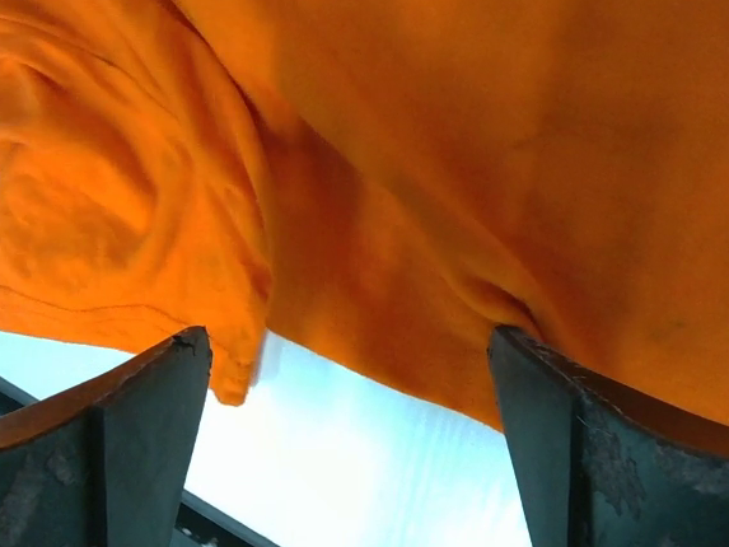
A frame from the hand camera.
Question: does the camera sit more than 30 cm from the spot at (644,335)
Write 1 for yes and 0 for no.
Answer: 0

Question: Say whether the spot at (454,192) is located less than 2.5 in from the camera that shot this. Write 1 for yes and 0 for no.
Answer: 0

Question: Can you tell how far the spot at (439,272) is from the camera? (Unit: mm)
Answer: Approx. 154 mm.

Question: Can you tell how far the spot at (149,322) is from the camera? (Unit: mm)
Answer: Approx. 211 mm.

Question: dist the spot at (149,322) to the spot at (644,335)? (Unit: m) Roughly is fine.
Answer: Approx. 0.17 m.

